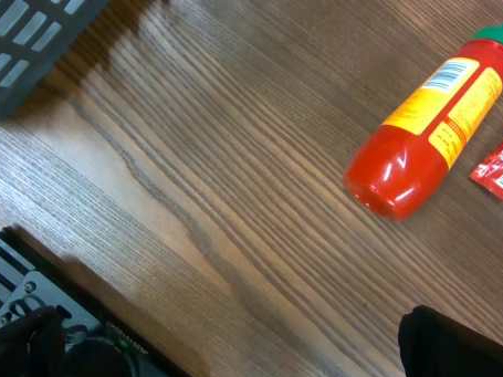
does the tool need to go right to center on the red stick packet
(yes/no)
Yes

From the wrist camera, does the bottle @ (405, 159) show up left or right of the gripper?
Right

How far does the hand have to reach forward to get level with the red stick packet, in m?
0.199 m

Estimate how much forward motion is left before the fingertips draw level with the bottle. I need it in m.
0.167 m

